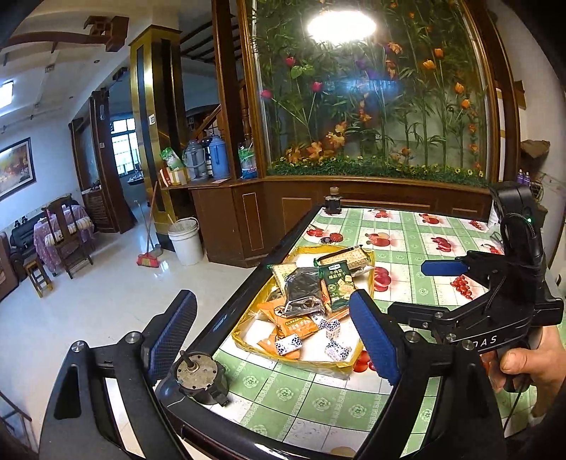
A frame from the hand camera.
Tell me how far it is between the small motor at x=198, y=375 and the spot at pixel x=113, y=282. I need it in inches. 88.0 inches
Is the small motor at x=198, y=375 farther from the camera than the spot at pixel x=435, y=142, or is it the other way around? the spot at pixel x=435, y=142
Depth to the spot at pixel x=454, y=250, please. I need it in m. 0.453 meters
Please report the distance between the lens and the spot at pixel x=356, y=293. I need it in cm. 10.5 centimeters
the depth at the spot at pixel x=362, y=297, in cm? 10.1 centimeters
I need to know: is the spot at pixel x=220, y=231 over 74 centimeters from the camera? yes
